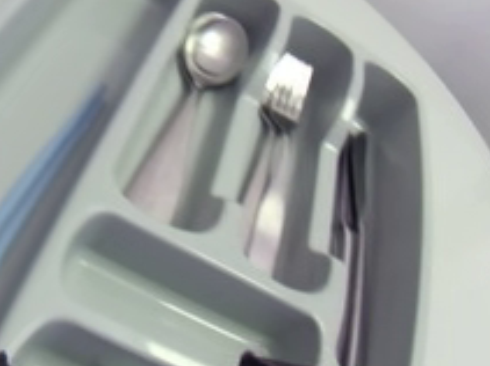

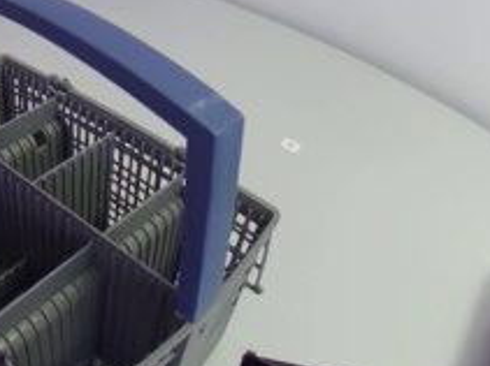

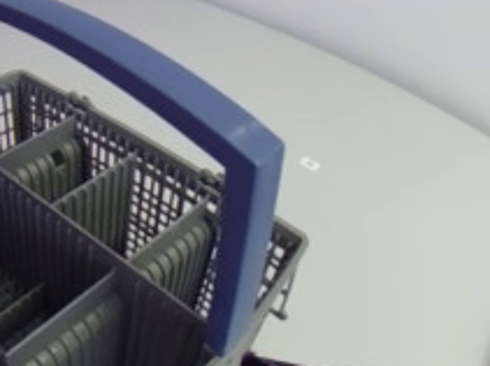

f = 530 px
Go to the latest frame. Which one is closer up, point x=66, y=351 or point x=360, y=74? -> point x=66, y=351
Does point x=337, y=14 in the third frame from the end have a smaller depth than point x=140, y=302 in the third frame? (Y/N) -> N
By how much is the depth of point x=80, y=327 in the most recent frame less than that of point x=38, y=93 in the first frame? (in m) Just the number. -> 0.074
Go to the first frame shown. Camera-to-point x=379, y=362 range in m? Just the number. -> 0.279
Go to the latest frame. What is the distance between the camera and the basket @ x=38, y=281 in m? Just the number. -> 0.272
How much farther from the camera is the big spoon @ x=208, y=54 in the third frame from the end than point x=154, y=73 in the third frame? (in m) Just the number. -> 0.202
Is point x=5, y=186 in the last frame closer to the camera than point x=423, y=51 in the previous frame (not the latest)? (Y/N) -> Y
